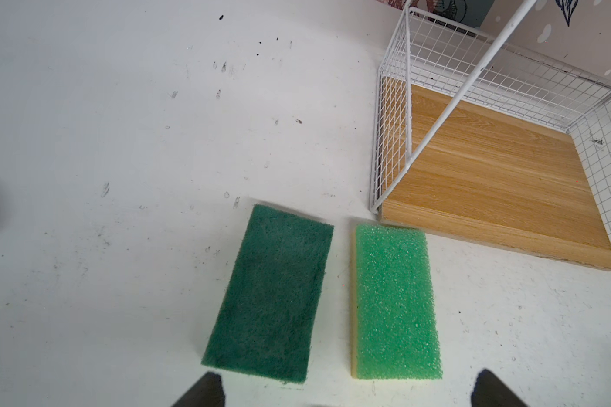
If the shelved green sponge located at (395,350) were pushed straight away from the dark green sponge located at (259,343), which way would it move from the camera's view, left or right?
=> right
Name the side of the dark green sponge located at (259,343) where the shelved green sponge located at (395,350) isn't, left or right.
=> left
